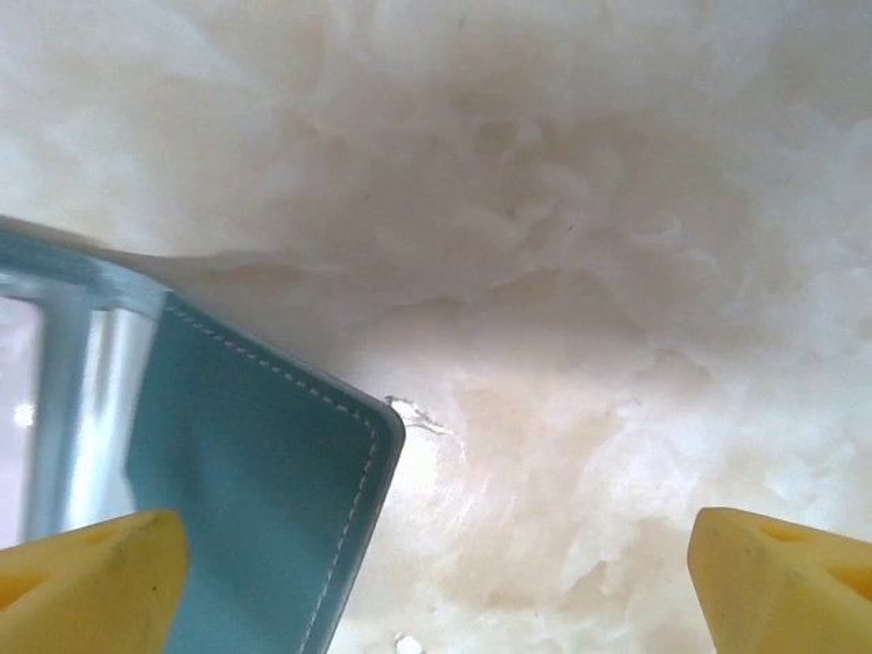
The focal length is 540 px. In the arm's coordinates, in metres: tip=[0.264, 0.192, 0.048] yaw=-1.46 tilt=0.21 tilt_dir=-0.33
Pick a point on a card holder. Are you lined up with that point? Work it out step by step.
Card holder: pixel (168, 409)
Where the gripper would land: (422, 431)
Offset right in the image ~ -0.054 m
Offset up in the image ~ 0.015 m
Image right, in the arm's axes = (cos(yaw), sin(yaw)) = (cos(-1.46), sin(-1.46)) = (0.111, -0.994)
Image up, in the arm's axes = (-sin(yaw), cos(yaw)) = (0.994, 0.111)
Move = offset right * image right + offset up * image up = -0.054 * (0.111, -0.994) + 0.015 * (0.994, 0.111) = (0.009, 0.055) m
Goal = tip + move = (0.264, 0.192) + (0.009, 0.055) = (0.273, 0.247) m
Length of the move = sqrt(0.009**2 + 0.055**2) = 0.056 m
Lined up (within 0.02 m)? 0.056 >= 0.02, so no
